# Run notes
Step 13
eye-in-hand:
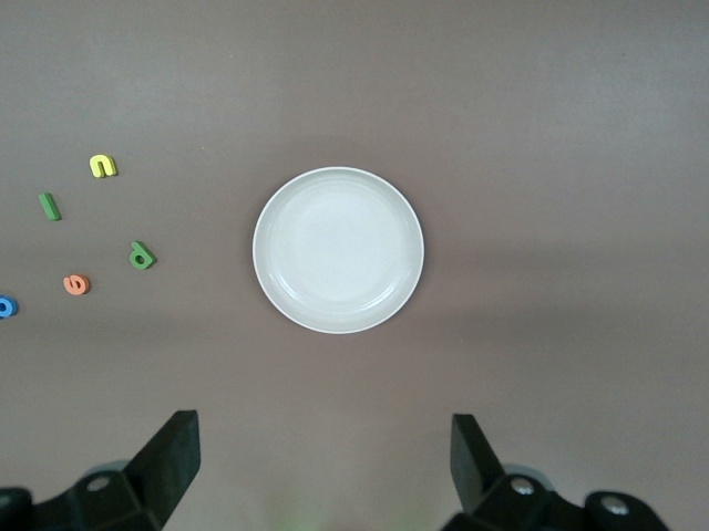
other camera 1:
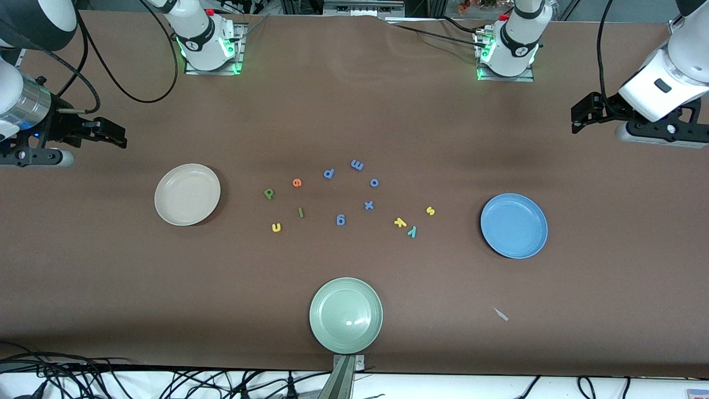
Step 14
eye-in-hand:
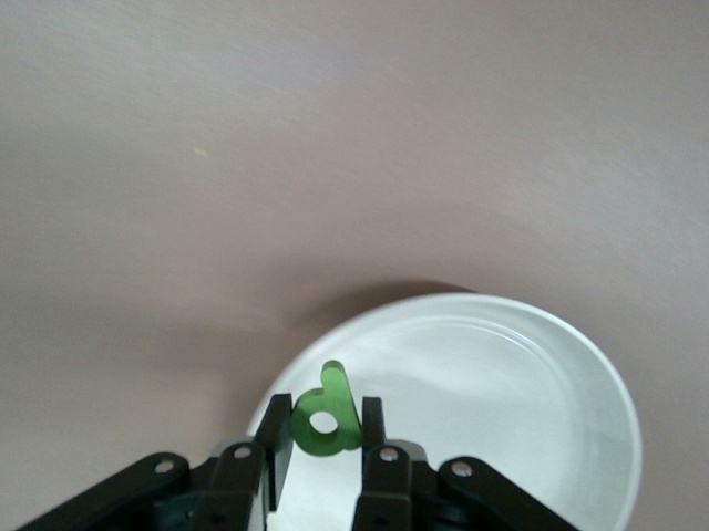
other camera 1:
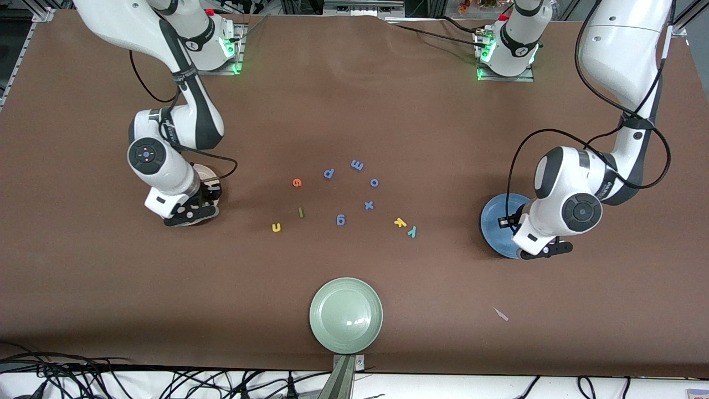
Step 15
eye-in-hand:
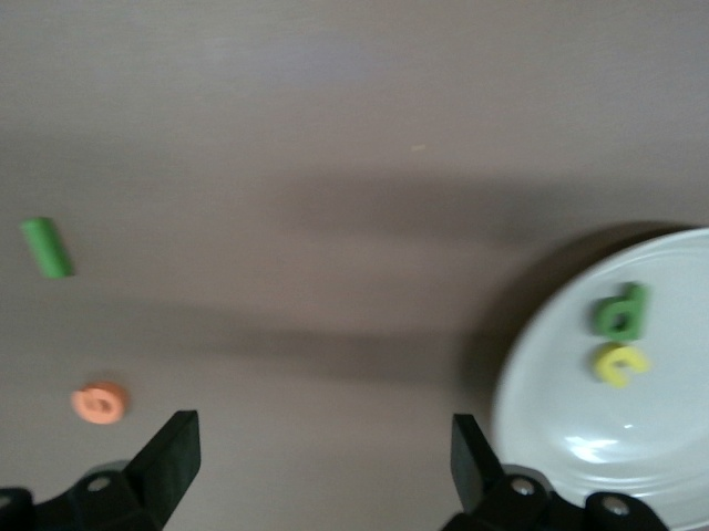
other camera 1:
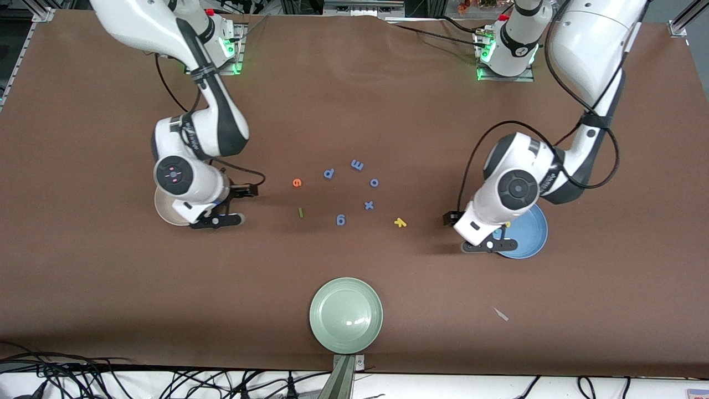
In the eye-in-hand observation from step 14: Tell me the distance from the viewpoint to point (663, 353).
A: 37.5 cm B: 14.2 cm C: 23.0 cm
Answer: C
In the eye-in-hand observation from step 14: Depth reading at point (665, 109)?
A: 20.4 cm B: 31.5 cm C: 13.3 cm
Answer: A
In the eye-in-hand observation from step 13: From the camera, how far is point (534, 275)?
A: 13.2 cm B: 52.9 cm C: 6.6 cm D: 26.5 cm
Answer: B
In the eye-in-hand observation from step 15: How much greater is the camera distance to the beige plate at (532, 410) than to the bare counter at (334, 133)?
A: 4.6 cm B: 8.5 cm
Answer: A
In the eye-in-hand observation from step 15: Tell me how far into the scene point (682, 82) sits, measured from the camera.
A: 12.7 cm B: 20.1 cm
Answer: B
